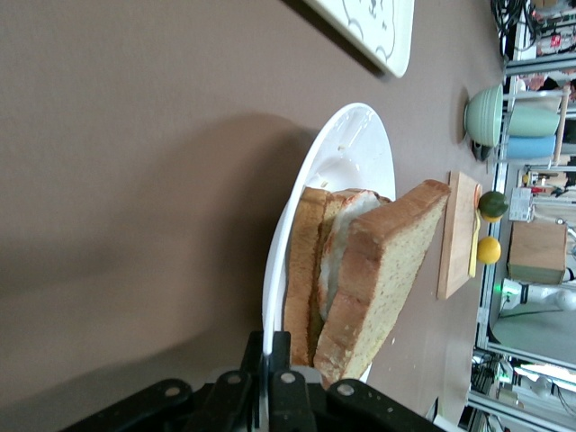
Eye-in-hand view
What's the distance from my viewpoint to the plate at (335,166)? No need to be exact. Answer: 23 cm
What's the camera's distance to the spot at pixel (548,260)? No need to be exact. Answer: 246 cm
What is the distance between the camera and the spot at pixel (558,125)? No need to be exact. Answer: 91 cm
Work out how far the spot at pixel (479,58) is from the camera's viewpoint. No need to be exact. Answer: 76 cm
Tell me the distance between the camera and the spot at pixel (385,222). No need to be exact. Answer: 16 cm
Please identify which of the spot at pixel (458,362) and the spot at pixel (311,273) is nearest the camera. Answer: The spot at pixel (311,273)
